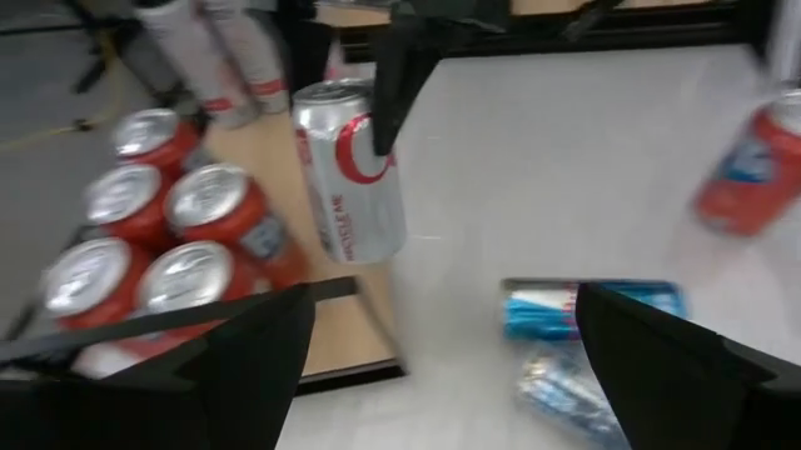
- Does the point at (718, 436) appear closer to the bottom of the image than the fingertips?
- yes
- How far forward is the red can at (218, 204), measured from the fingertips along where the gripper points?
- 16.1 cm
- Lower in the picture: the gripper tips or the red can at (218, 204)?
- the gripper tips
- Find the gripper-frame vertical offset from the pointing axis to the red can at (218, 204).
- 2.1 cm down
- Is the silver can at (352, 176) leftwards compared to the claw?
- yes
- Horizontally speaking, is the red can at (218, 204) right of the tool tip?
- no
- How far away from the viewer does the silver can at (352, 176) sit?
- 25.3 cm
